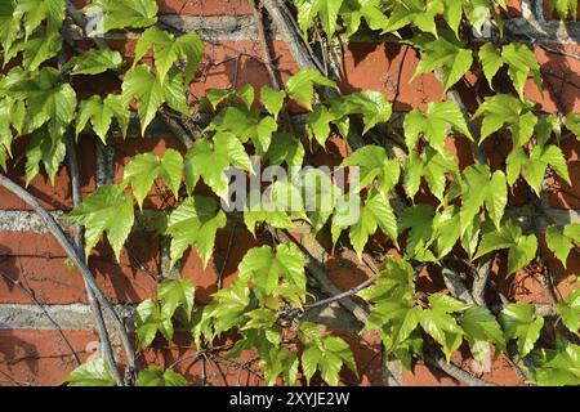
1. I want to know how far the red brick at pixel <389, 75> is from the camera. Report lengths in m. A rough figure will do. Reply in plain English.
Approximately 1.2 meters.
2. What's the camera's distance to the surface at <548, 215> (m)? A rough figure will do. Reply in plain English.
Approximately 1.2 meters.
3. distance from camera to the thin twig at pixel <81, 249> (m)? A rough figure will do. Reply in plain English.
Depth: 1.2 meters.
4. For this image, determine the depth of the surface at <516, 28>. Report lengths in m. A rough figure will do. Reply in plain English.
The surface at <516, 28> sits about 1.2 meters away.
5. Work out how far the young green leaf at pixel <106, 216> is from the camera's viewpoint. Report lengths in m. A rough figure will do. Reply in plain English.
I'd estimate 1.2 meters.
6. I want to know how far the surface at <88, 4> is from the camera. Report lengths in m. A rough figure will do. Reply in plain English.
Somewhere near 1.2 meters.
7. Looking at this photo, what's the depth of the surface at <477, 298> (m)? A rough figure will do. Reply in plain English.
Depth: 1.2 meters.
